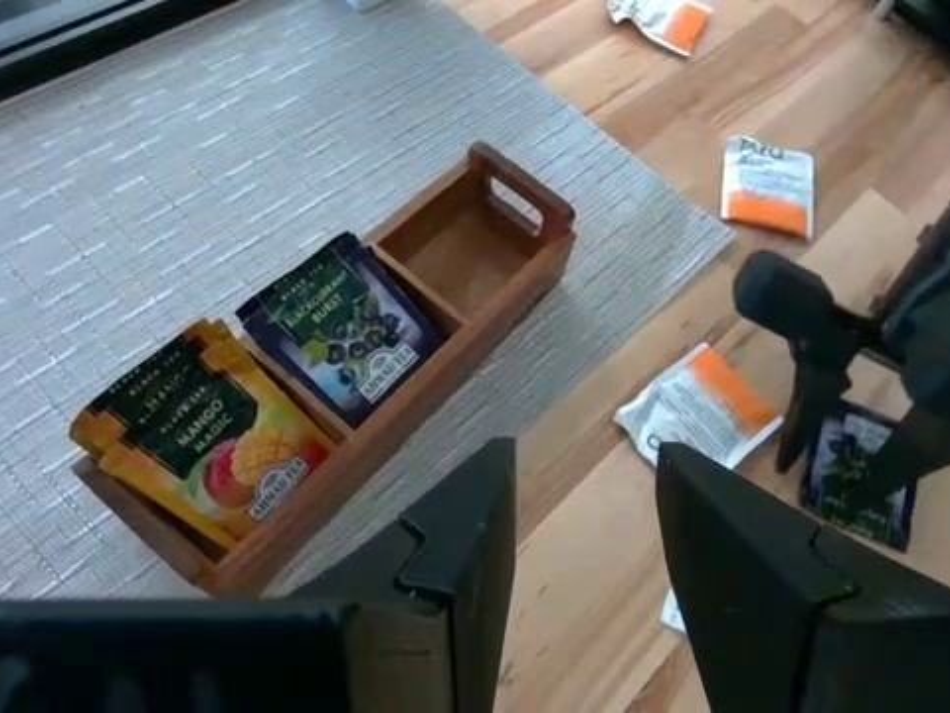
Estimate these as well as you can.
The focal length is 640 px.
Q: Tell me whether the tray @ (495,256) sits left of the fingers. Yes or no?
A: Yes.
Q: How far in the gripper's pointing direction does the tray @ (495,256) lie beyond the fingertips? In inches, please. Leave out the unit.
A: 11
